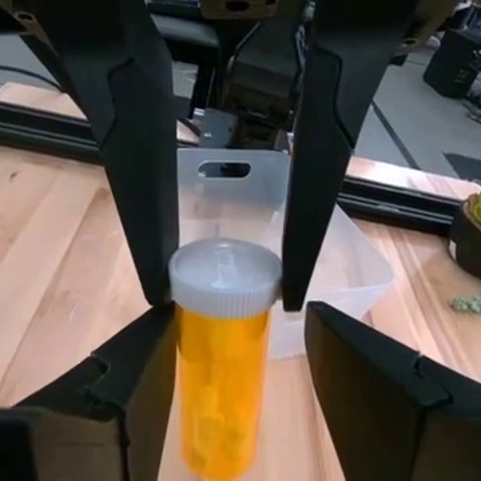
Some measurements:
Q: How wide is the white cap, so I know how far to open the claw?
A: 0.024 m
Q: Range to the white cap?
A: 0.099 m
